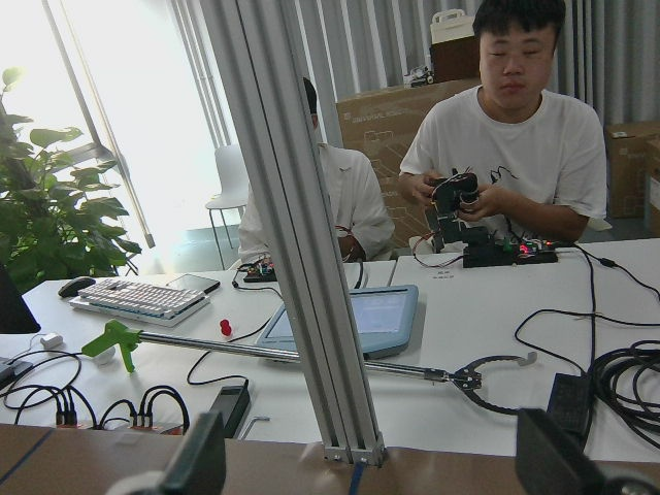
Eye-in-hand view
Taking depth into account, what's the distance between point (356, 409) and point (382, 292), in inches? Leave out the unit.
19.7

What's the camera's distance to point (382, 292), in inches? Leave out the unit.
39.2

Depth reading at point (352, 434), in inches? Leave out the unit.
20.6

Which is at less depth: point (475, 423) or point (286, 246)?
point (286, 246)

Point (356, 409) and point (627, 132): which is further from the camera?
point (627, 132)

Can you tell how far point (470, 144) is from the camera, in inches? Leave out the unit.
53.4

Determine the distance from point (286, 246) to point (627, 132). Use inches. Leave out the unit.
117.8

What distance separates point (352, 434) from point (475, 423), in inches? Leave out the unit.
9.1

